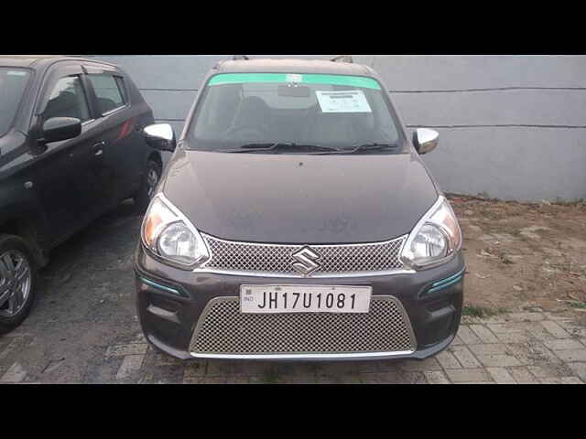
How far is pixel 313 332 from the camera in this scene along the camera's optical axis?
2.21 meters

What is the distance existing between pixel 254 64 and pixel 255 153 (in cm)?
112

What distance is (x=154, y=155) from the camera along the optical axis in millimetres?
5559

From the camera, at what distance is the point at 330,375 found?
2.68 metres

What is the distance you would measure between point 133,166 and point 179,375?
286 cm

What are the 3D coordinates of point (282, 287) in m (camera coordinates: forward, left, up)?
(2.11, 0.05, -0.32)

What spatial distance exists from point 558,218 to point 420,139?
333 centimetres

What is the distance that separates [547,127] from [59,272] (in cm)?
594

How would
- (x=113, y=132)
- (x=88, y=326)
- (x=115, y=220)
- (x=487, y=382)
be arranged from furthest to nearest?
(x=115, y=220) > (x=113, y=132) > (x=88, y=326) > (x=487, y=382)

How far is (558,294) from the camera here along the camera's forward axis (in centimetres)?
372

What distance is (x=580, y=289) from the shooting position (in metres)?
3.82

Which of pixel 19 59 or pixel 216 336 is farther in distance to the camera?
pixel 19 59

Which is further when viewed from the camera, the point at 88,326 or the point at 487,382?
the point at 88,326

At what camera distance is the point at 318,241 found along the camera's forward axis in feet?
7.05

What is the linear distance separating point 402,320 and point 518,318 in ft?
5.32

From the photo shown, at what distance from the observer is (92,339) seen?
2.98 m

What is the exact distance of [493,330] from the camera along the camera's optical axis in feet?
10.5

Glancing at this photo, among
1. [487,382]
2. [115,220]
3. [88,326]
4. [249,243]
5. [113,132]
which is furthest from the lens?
[115,220]

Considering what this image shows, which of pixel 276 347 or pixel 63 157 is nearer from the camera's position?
pixel 276 347

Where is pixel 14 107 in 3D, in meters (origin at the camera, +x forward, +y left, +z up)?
(3.24, 1.99, 0.80)

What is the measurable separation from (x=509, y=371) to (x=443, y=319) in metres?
0.82

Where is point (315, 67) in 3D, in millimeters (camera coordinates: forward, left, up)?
(3650, -180, 1225)

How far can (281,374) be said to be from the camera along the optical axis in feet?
8.68
